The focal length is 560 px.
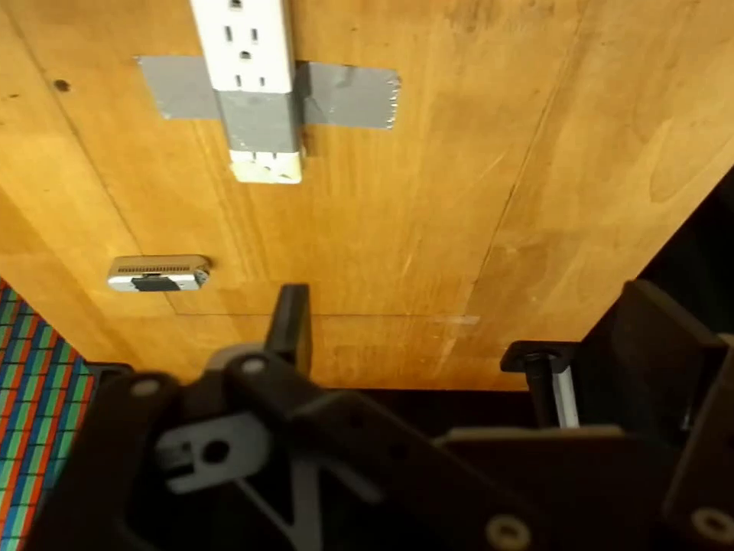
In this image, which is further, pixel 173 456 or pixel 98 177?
pixel 98 177

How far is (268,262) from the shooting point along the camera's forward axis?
20.34 inches

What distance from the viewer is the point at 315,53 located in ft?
1.07

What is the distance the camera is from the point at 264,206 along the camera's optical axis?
1.468 feet

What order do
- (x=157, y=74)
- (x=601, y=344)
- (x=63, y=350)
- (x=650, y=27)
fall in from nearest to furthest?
(x=650, y=27)
(x=157, y=74)
(x=601, y=344)
(x=63, y=350)

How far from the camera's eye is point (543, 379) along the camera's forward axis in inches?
26.60

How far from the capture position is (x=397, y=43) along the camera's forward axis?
32.0cm

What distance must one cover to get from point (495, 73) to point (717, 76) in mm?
133

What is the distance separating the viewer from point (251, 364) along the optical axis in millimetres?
109

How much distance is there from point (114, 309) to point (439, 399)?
44.4 centimetres

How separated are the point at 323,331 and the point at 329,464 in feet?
1.82

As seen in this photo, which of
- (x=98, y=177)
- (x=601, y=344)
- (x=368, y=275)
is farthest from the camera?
(x=601, y=344)

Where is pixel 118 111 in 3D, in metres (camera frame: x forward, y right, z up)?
(0.367, -0.160, 0.106)

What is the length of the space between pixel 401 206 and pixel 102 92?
0.22 meters

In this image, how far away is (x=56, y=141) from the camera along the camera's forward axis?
39.0 centimetres

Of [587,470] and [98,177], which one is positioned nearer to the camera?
[587,470]

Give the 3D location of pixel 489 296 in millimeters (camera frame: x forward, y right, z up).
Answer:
(562, 124, -21)

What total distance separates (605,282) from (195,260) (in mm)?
385

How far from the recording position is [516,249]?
1.614ft

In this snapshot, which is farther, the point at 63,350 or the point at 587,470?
the point at 63,350

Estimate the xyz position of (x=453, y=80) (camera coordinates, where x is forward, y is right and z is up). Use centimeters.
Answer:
(34.0, 5.3, 11.8)

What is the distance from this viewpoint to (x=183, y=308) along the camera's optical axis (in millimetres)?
594

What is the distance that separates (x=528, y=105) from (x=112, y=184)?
305mm
